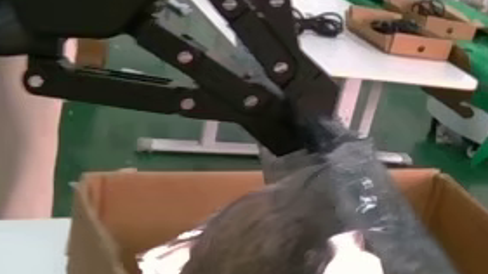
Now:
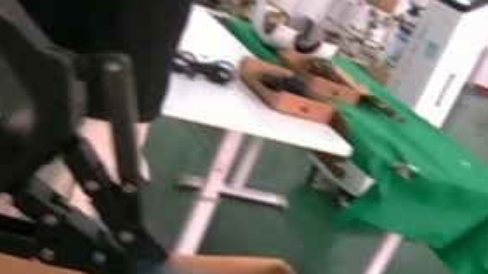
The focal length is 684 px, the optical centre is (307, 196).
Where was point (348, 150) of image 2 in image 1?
[474, 83]
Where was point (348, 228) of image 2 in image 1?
[480, 174]
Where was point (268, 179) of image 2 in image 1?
[388, 140]
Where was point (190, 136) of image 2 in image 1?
hidden
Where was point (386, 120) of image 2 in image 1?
out of view
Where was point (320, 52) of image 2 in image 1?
out of view
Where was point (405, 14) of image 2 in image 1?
out of view
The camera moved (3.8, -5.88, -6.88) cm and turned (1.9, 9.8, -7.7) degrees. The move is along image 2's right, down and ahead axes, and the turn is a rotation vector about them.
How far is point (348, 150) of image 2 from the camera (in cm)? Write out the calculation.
Same point in image 1: (474, 83)
Lens distortion: small
Corrected for the turn = (474, 83) rotated by (-1.9, -9.8, 7.7) degrees = (365, 124)
Shift in y = 124 - 150 = -26 px
Pixels from centre = 124 - 196 = -72 px
Depth = (focal length * move down - pixels from centre * move ahead) / shift = (684 * (-5.88) - (-72) * (-6.88)) / (-26) = (-4021.92 - 495.36) / (-26) = -4517.28 / (-26) = 173.7 cm
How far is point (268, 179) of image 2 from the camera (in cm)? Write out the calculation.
Same point in image 1: (388, 140)
Lens distortion: small
Corrected for the turn = (388, 140) rotated by (-1.9, -9.8, 7.7) degrees = (276, 166)
Shift in y = 166 - 179 = -13 px
Pixels from centre = 166 - 196 = -30 px
Depth = (focal length * move down - pixels from centre * move ahead) / shift = (684 * (-5.88) - (-30) * (-6.88)) / (-13) = (-4021.92 - 206.4) / (-13) = -4228.32 / (-13) = 325.3 cm
